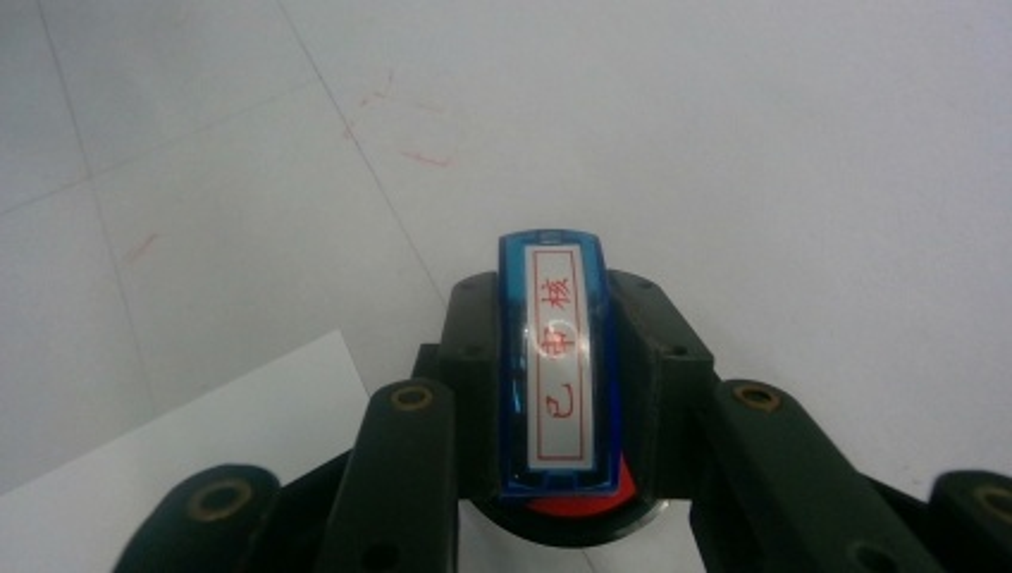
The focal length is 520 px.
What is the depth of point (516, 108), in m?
0.195
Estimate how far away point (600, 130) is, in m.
0.189
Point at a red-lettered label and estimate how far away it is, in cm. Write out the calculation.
Position in the image: (559, 383)
Endpoints: (558, 246), (561, 468)
Span in the image = √((561 - 558)² + (468 - 246)²) = 222 px
Physical span ≈ 3.9 cm
Depth = focal length × physical span / span in the image = 520 × 3.9 / 222 = 9.1 cm
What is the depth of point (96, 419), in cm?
15.4
